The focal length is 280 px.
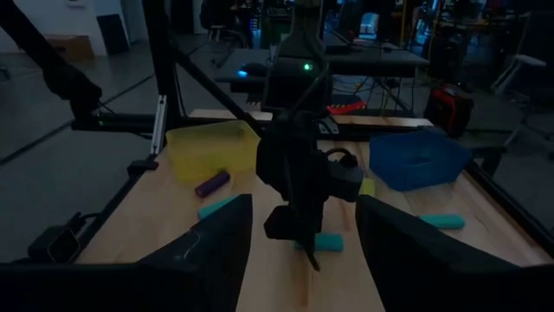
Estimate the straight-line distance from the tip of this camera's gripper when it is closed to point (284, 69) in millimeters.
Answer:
263

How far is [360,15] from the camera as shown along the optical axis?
3.333 ft

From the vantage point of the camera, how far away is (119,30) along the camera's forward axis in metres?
4.879

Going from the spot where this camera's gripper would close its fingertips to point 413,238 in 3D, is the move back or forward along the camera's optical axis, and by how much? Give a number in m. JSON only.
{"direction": "back", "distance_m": 0.039}

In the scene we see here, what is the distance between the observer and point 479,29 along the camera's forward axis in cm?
395.3

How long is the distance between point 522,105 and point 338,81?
2308 millimetres

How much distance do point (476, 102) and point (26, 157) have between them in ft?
15.193

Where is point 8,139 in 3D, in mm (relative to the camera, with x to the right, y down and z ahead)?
(-2267, -153, 2330)

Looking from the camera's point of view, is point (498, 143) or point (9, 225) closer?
point (9, 225)

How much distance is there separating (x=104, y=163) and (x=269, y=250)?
6.855 feet

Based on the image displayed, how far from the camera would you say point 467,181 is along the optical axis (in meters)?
0.611

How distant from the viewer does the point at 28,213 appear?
5.273 feet

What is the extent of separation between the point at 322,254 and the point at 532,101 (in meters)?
2.751

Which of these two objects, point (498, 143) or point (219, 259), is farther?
point (498, 143)

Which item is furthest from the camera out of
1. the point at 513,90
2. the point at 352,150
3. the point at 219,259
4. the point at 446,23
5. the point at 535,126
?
the point at 446,23

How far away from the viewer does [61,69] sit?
69.1cm

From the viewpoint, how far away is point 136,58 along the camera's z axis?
15.568 feet

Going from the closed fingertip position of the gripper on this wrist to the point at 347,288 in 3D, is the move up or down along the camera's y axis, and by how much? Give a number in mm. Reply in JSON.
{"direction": "down", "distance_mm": 159}

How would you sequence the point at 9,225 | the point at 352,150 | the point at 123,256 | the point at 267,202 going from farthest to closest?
the point at 9,225, the point at 352,150, the point at 267,202, the point at 123,256

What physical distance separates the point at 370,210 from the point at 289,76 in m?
0.270

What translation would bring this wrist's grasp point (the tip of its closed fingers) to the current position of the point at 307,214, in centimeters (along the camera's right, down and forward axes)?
(2.4, 5.1, 23.6)

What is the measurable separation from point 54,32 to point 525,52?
20.402 feet

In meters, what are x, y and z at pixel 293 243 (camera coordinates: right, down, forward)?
(0.023, 0.136, 0.446)

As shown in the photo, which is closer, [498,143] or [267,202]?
[267,202]

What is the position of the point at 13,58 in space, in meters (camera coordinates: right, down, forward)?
(-4.183, -1.552, 4.389)

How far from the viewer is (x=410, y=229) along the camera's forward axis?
7.5 cm

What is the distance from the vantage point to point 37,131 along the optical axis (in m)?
2.473
